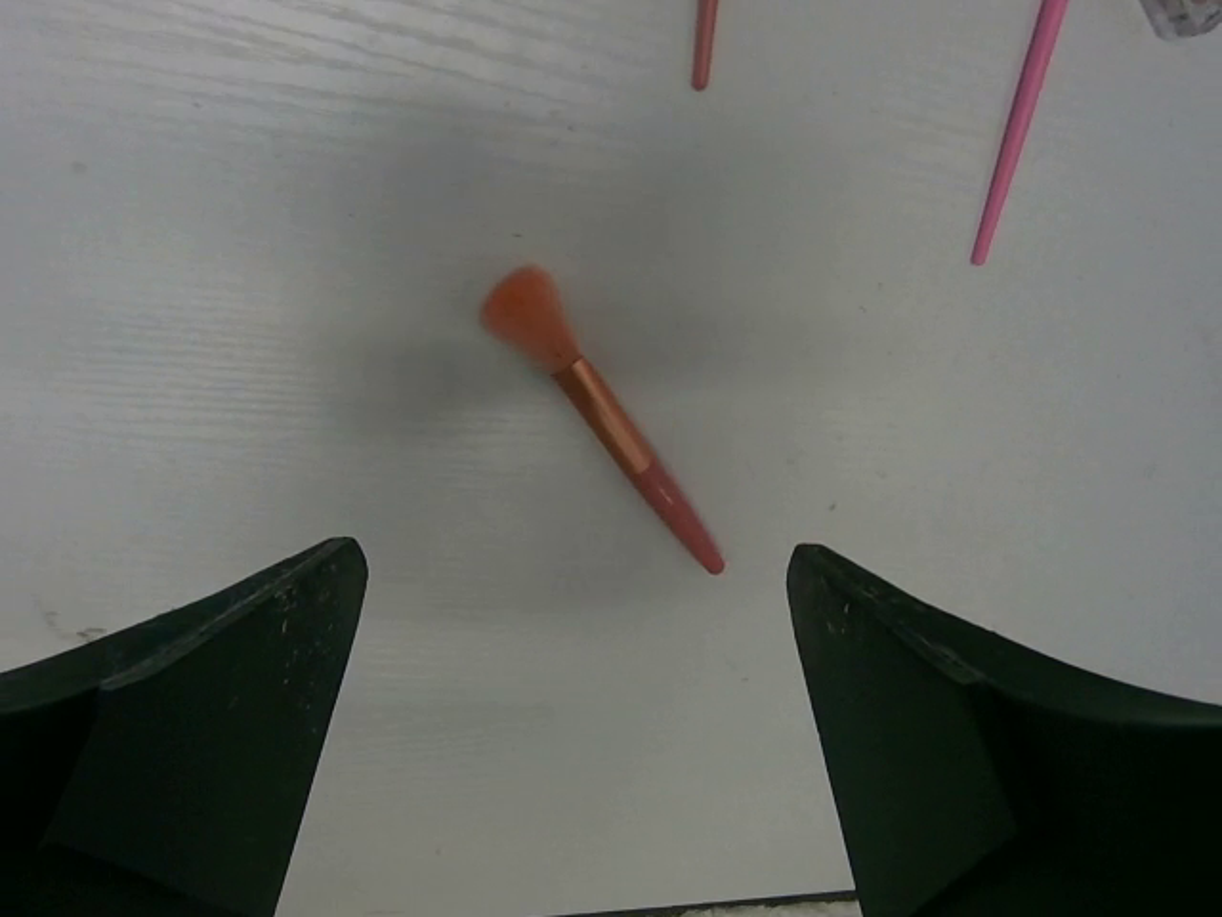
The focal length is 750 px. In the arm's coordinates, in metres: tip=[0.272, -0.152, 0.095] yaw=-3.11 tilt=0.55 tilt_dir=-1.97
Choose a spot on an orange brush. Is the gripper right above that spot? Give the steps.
Orange brush: at (602, 419)
Going straight down, the gripper lands at: (521, 433)
Error right in the picture ≈ 0.022 m
Error up in the picture ≈ 0.004 m
Picture right, in the arm's axes = (cos(yaw), sin(yaw)) = (cos(-3.11), sin(-3.11)) = (-1.000, -0.032)
Picture up, in the arm's axes = (-sin(yaw), cos(yaw)) = (0.032, -1.000)
Move = error right * picture right + error up * picture up = 0.022 * (-1.000, -0.032) + 0.004 * (0.032, -1.000) = (-0.022, -0.005) m
Target = tip + move = (0.272, -0.152) + (-0.022, -0.005) = (0.250, -0.157) m
Distance to move = sqrt((-0.022)^2 + (-0.005)^2) = 0.023 m
Lined up (within 0.02 m)? 0.023 >= 0.02, so no
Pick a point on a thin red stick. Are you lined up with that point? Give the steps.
Thin red stick: at (707, 41)
Going straight down, the gripper lands at: (521, 433)
Error right in the picture ≈ 0.049 m
Error up in the picture ≈ 0.101 m
Picture right, in the arm's axes = (cos(yaw), sin(yaw)) = (cos(-3.11), sin(-3.11)) = (-1.000, -0.032)
Picture up, in the arm's axes = (-sin(yaw), cos(yaw)) = (0.032, -1.000)
Move = error right * picture right + error up * picture up = 0.049 * (-1.000, -0.032) + 0.101 * (0.032, -1.000) = (-0.046, -0.103) m
Target = tip + move = (0.272, -0.152) + (-0.046, -0.103) = (0.226, -0.255) m
Distance to move = sqrt((-0.046)^2 + (-0.103)^2) = 0.113 m
Lined up (within 0.02 m)? 0.113 >= 0.02, so no
